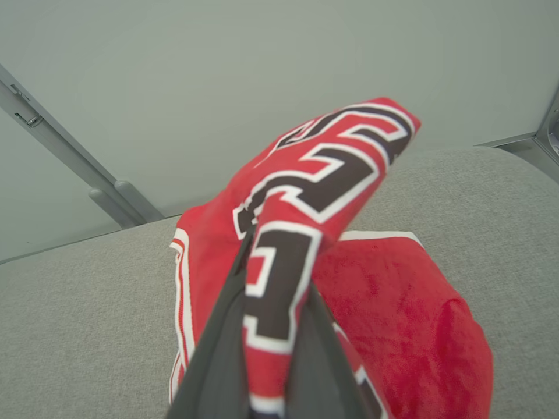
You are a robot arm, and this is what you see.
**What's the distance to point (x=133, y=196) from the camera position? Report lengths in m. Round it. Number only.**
0.64

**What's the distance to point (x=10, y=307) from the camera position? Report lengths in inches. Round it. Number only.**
13

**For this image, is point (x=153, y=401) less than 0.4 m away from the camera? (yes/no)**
yes

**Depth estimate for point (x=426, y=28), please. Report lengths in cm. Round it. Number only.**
41

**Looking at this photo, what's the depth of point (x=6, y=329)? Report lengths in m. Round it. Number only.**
0.30

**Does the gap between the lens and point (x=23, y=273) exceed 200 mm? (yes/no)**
yes

